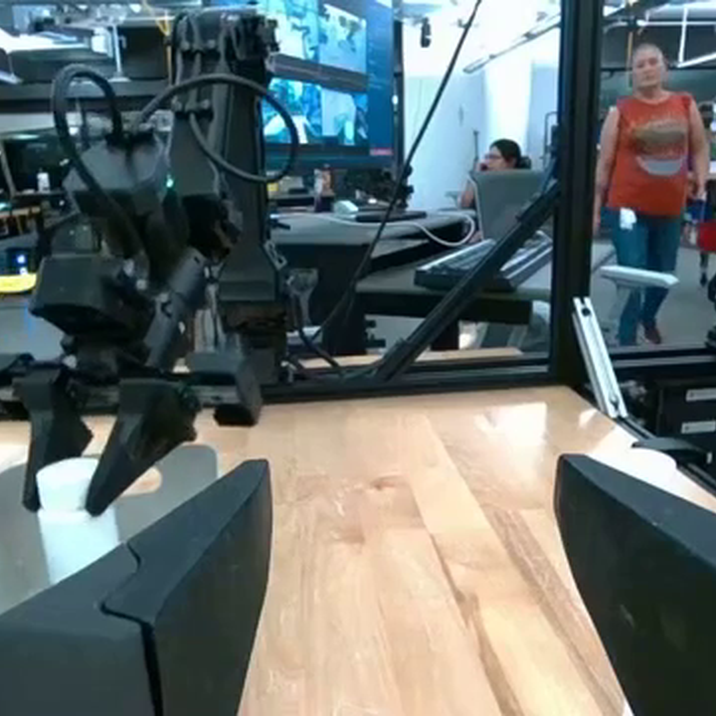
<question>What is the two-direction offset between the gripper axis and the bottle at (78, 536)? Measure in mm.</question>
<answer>160 millimeters to the left, 151 millimeters down</answer>
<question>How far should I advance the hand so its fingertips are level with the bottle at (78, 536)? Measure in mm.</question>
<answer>around 200 millimeters</answer>
